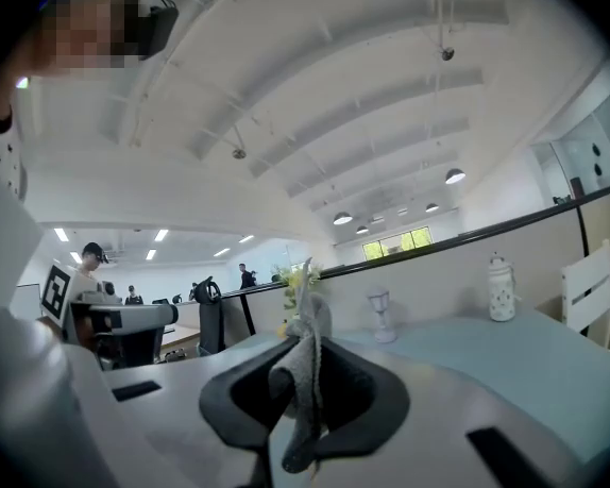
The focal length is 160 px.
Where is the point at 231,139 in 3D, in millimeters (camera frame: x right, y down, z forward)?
(-1281, -1817, 2409)

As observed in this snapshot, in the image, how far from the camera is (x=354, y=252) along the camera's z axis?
19.238 ft

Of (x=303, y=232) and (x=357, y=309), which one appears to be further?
(x=303, y=232)

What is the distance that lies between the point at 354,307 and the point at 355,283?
101mm

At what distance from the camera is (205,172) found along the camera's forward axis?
2.694 meters

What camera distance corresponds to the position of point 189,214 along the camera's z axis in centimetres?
240.6

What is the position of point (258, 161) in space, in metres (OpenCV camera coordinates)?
(-1.023, -1.838, 3.295)

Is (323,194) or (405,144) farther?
(323,194)

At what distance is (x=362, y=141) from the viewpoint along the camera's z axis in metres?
3.348

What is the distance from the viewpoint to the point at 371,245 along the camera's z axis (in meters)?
5.446

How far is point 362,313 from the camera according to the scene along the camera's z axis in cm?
57.7

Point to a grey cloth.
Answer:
(303, 400)

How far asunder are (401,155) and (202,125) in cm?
460.0

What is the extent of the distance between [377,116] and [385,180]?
2299mm

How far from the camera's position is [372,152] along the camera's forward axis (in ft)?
12.049

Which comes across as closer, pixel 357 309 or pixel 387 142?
pixel 357 309

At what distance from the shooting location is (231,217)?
3096mm

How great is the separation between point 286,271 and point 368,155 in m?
4.281
